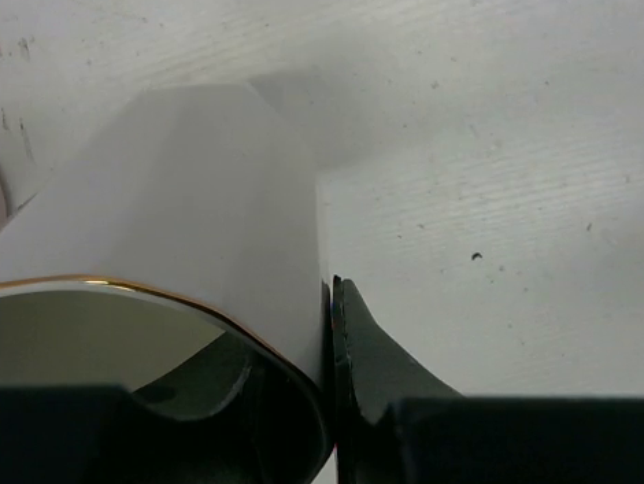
Operator: For this image, determine the depth of the spot at pixel (140, 82).
Options: 130 millimetres | 72 millimetres | 235 millimetres | 423 millimetres
Robot: 235 millimetres
Operator: If I'm looking through this camera, how far away is the spot at pixel (452, 52)?
Options: 221 millimetres | 1065 millimetres | 101 millimetres | 485 millimetres
Robot: 221 millimetres
Operator: Depth reading at the spot at pixel (202, 383)?
Options: 49 millimetres | 76 millimetres
Robot: 76 millimetres
Operator: Can you tell how far the spot at pixel (26, 61) is from the camera?
Options: 381 millimetres | 235 millimetres
Robot: 235 millimetres
Operator: From the camera, how far is the spot at pixel (591, 18)?
Options: 992 millimetres | 459 millimetres | 212 millimetres | 2145 millimetres
Robot: 212 millimetres
Operator: Tell me the distance from the camera to the spot at pixel (451, 273).
Options: 256 millimetres | 361 millimetres | 510 millimetres
Robot: 256 millimetres
